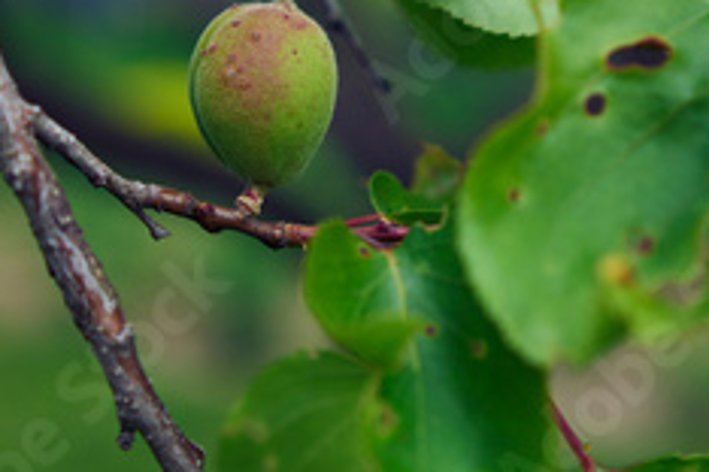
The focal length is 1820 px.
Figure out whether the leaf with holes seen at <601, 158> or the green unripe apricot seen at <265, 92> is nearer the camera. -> the leaf with holes
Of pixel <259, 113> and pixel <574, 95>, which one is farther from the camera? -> pixel <259, 113>
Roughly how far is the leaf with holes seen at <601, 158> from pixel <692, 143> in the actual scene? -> about 1.3 centimeters
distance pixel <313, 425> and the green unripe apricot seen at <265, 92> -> about 7.9 centimeters
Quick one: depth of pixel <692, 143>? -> about 25.4 centimeters
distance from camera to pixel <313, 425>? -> about 26.9 centimeters
